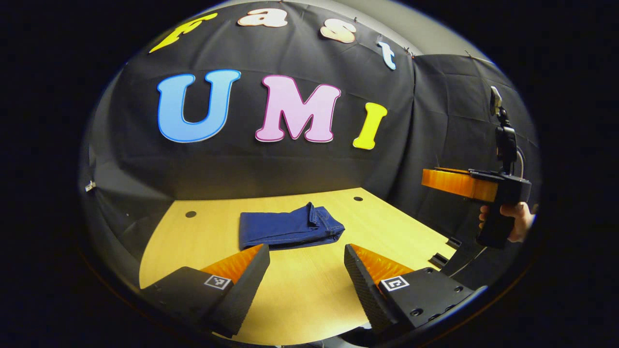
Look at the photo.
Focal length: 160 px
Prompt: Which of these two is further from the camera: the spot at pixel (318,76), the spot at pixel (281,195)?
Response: The spot at pixel (281,195)

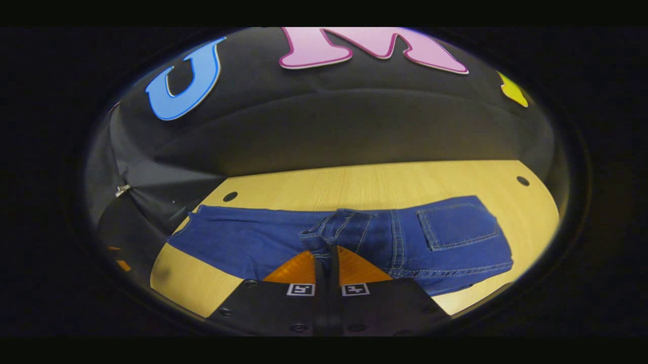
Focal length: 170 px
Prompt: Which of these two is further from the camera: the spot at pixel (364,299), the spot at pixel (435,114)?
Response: The spot at pixel (435,114)

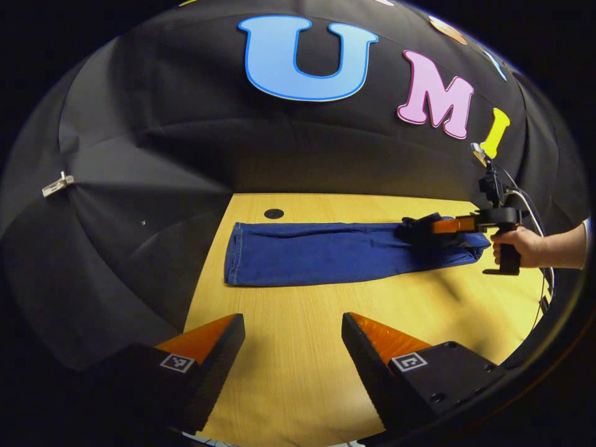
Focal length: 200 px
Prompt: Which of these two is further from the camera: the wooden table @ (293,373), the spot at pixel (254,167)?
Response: The spot at pixel (254,167)

